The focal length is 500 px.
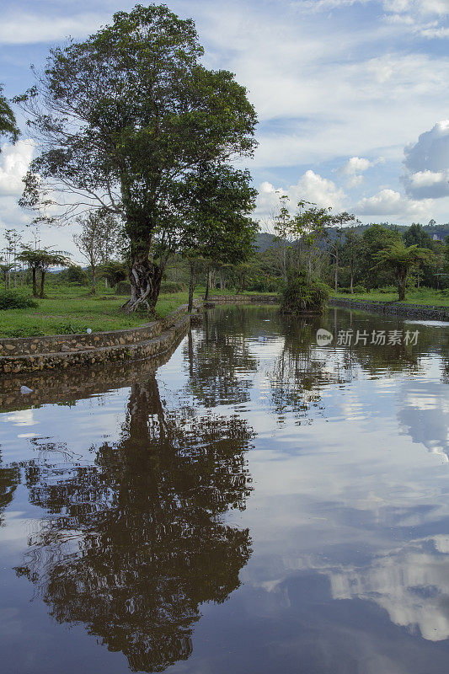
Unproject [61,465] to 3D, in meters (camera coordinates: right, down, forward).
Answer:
(-1.93, 1.52, 5.98)

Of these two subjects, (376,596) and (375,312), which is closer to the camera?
(376,596)

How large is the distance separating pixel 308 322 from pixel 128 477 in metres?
24.5

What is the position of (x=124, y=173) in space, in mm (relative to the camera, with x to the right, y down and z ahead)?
(-3938, -6404, 19781)

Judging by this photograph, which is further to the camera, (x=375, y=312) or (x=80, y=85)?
(x=375, y=312)

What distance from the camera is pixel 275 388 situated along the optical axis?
1045 centimetres

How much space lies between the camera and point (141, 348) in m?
14.3

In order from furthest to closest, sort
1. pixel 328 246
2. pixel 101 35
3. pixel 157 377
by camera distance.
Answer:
pixel 328 246, pixel 101 35, pixel 157 377

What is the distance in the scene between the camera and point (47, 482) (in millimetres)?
5504

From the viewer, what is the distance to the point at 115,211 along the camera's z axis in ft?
71.4

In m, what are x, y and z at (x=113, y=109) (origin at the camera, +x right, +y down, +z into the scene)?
(-4.50, -9.22, 20.38)

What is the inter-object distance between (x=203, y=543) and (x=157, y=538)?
0.40 m

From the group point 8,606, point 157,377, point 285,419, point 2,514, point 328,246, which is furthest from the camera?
point 328,246

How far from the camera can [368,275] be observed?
60.8 meters

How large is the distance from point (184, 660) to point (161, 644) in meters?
0.20

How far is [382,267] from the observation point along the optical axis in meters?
42.0

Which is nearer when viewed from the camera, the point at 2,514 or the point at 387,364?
the point at 2,514

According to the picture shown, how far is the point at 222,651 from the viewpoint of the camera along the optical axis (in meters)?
3.04

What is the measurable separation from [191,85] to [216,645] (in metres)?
19.2

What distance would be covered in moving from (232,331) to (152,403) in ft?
47.9

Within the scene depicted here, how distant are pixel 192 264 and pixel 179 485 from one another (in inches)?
1135

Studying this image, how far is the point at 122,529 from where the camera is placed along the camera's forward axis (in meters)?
4.45

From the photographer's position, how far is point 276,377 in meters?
11.8
